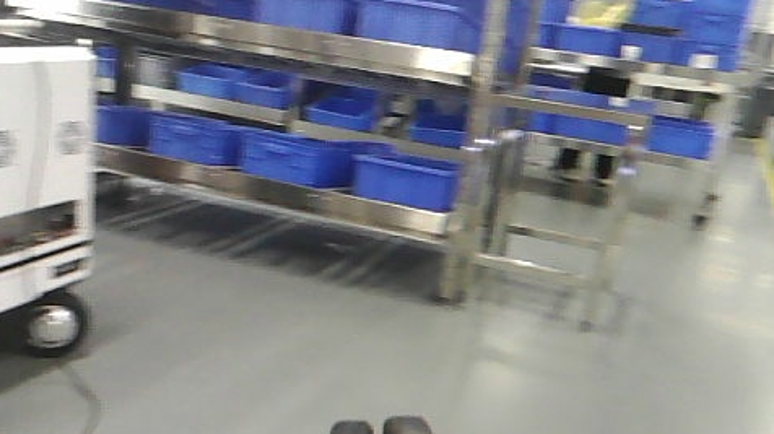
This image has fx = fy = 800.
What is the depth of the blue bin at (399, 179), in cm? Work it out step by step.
Actual size: about 35.9 cm
Opposite edges: (354, 173), (456, 188)
Size in the image = sqrt((456 - 354)^2 + (188 - 173)^2) = 103 px
Distance = focal length * actual size / size in the image = 800 * 35.9 / 103 = 278.8 cm
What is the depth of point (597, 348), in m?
2.700
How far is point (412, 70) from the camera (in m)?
2.685
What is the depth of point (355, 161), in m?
2.834
